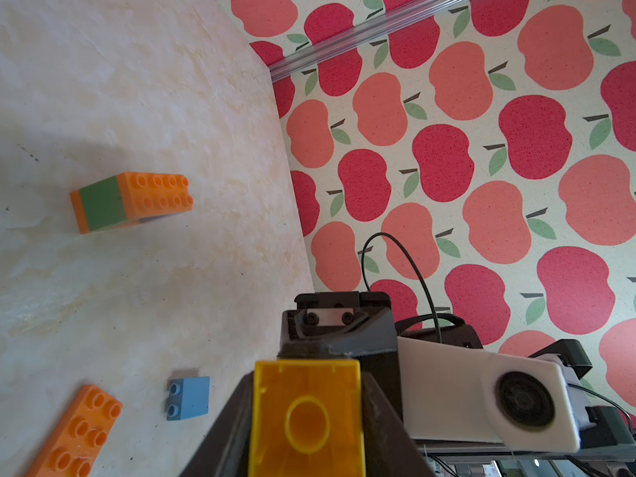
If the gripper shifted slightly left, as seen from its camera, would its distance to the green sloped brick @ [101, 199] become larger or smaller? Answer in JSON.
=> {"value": "smaller"}
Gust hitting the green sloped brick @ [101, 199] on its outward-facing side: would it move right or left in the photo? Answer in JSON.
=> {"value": "right"}
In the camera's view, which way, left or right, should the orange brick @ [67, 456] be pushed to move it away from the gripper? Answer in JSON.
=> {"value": "left"}
